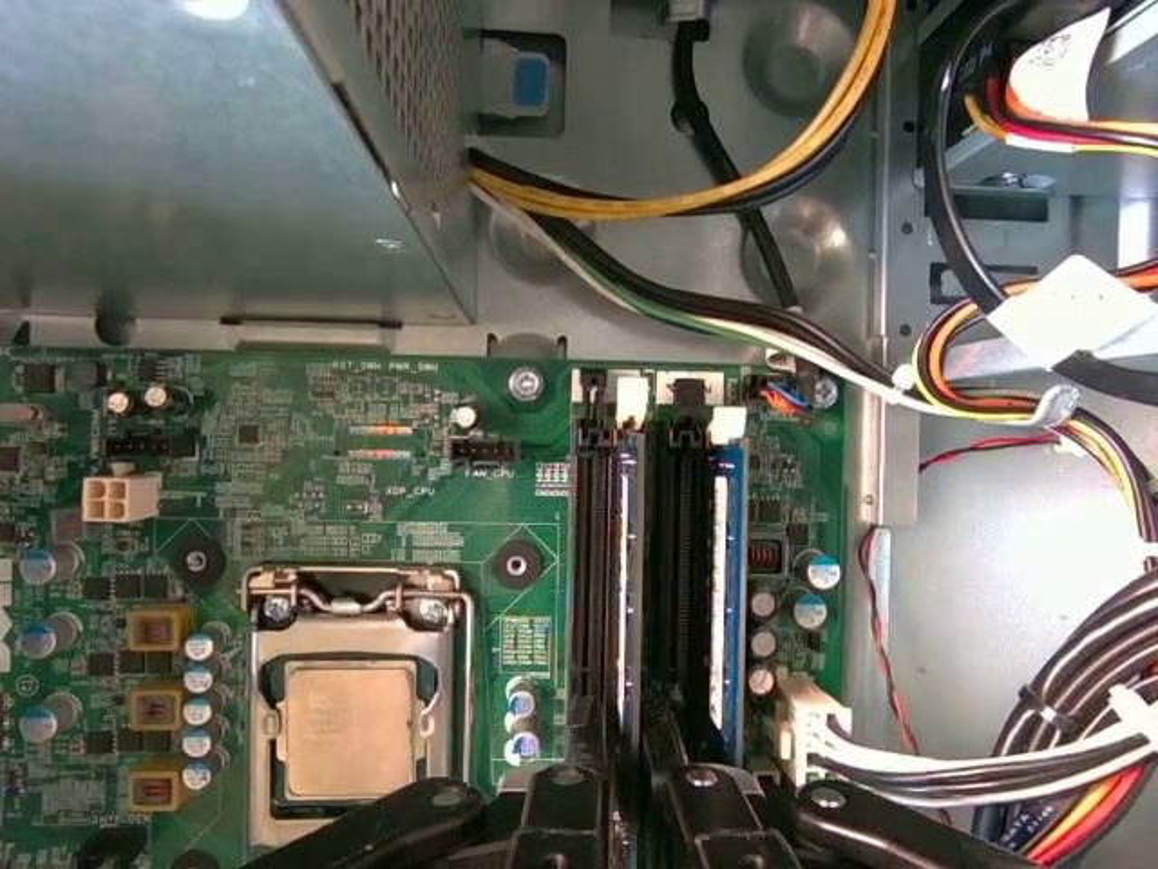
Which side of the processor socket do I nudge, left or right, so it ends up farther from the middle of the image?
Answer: right
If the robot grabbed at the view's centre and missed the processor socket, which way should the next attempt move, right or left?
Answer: left
